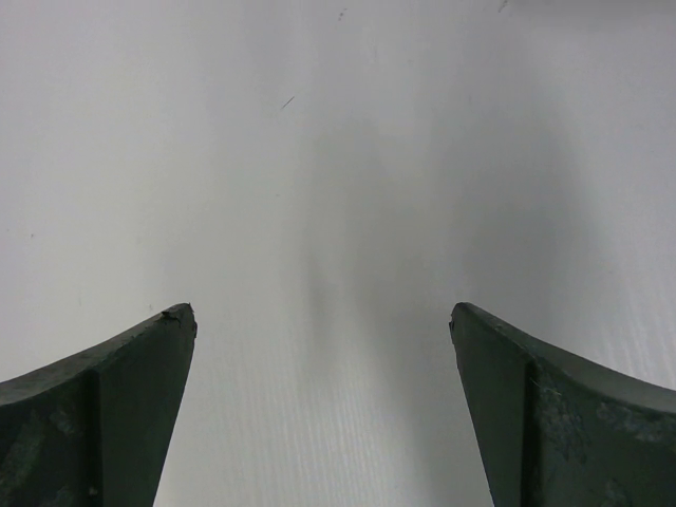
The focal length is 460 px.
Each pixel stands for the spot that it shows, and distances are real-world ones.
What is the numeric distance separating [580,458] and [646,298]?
0.178 meters

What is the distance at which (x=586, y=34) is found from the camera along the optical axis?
0.240 meters

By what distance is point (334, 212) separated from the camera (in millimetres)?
272

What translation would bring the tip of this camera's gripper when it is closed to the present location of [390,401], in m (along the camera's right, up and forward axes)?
(0.034, -0.061, 0.100)

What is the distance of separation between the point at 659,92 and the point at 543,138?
5.5cm

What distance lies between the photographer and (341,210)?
27.0cm

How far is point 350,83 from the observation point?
0.278 metres

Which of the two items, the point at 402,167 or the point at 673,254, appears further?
the point at 402,167

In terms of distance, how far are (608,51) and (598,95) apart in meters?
0.024

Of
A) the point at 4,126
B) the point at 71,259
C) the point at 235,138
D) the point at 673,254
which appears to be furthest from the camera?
the point at 4,126

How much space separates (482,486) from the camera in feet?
0.755

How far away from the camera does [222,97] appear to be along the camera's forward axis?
30.6 cm

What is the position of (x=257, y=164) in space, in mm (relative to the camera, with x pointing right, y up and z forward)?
(-52, 57, 292)

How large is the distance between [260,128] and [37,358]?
24.0 centimetres

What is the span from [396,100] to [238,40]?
123 millimetres

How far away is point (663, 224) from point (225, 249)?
0.783ft

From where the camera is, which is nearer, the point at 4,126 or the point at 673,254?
the point at 673,254

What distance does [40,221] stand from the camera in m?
0.347

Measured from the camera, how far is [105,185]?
331 millimetres

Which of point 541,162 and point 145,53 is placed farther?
point 145,53

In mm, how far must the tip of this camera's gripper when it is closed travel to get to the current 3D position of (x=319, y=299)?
120

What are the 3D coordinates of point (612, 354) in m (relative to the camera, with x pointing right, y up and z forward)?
(0.131, -0.048, 0.220)

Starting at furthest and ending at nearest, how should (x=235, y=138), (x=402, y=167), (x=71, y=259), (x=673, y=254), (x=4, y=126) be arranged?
1. (x=4, y=126)
2. (x=71, y=259)
3. (x=235, y=138)
4. (x=402, y=167)
5. (x=673, y=254)

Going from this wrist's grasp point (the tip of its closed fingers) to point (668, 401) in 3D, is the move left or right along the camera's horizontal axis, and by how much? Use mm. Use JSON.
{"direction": "right", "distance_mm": 57}

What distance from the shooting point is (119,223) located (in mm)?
322

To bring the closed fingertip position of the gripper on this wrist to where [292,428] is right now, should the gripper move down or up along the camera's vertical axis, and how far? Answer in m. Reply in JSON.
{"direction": "down", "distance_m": 0.082}

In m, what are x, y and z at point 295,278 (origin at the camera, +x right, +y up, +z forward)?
(-0.026, -0.015, 0.274)
